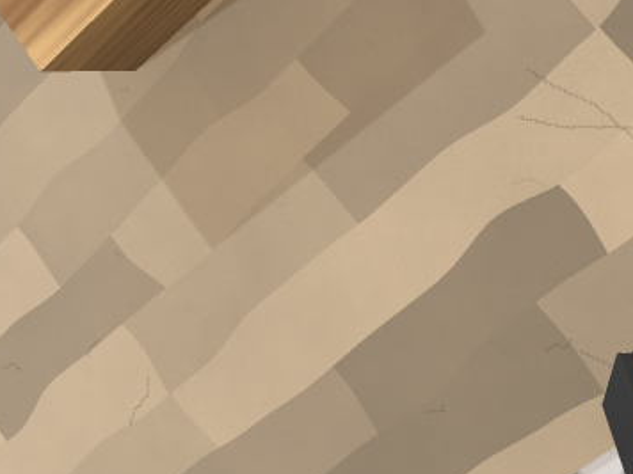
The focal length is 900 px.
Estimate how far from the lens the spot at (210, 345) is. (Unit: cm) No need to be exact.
25 centimetres

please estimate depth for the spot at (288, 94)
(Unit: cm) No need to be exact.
23 centimetres

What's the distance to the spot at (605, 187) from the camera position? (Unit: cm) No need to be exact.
21 centimetres

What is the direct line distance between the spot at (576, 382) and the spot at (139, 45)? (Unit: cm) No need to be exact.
13 centimetres

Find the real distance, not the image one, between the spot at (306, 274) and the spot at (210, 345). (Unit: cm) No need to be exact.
4 centimetres

